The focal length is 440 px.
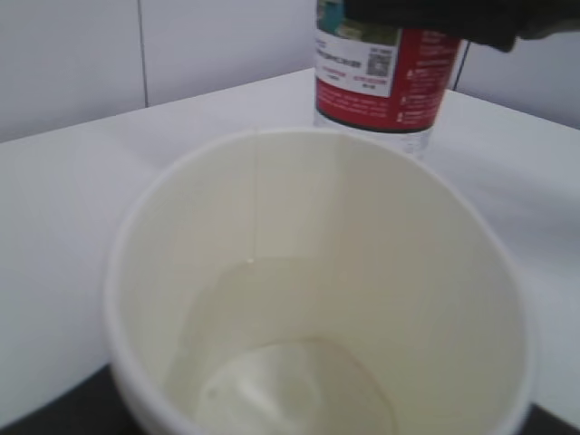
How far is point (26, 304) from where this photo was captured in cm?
21.2

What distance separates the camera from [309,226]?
0.128m

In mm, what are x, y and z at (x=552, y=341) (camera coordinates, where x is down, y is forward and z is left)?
(73, 235, -137)

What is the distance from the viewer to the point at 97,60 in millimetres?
396

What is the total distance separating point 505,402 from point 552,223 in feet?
1.040

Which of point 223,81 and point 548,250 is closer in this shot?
point 548,250

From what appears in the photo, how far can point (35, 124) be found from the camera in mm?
375

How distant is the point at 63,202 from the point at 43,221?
23mm

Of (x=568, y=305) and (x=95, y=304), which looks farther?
(x=568, y=305)

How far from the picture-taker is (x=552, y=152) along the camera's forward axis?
1.522 ft

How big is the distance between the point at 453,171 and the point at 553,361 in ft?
0.687

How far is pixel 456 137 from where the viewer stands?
1.563 ft

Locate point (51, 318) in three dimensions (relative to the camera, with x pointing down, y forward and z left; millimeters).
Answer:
(53, 206, 109)

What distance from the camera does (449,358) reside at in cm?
9.0

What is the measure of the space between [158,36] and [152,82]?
45 mm

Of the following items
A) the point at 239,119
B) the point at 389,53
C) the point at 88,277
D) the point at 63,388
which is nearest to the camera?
the point at 63,388

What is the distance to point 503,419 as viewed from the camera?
2.68 inches
